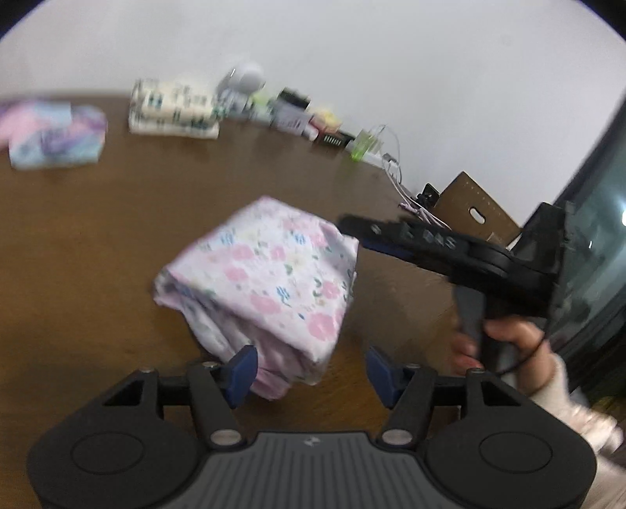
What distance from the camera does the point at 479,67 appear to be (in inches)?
33.52

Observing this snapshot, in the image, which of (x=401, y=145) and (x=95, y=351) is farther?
(x=401, y=145)

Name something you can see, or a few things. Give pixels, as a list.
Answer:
- pink floral garment (266,282)

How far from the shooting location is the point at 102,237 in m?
0.193

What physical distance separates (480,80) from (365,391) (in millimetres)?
1424

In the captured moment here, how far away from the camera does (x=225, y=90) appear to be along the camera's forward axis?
0.539 m

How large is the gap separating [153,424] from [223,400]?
22mm

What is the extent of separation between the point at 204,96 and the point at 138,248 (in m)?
0.351

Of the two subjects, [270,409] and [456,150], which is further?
[456,150]

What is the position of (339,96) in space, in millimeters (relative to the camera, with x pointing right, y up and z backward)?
(81, 567, -746)

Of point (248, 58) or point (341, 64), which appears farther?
point (341, 64)

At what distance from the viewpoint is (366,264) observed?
0.384 meters

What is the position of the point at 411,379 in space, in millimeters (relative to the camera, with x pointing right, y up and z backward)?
(36, -35, -98)

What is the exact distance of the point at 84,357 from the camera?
0.432 ft

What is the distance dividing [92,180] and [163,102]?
0.194 m

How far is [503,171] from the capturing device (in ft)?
3.885

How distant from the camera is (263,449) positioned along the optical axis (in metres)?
0.057

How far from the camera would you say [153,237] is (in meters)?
0.224
